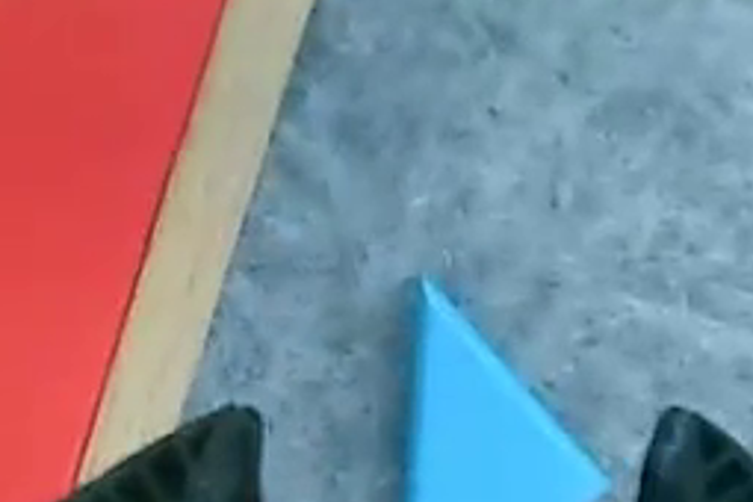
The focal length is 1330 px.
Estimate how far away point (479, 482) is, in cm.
16.7
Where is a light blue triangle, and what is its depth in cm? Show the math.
Position in the image: (497, 476)
Endpoints: (409, 469), (606, 481)
Span in the image = √((606 − 409)² + (481 − 469)²) = 197 px
Physical span ≈ 2.5 cm
Distance = focal length × physical span ÷ span in the image = 1330 × 2.5 ÷ 197 = 16.9 cm
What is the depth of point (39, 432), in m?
0.17
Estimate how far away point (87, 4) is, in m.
0.16
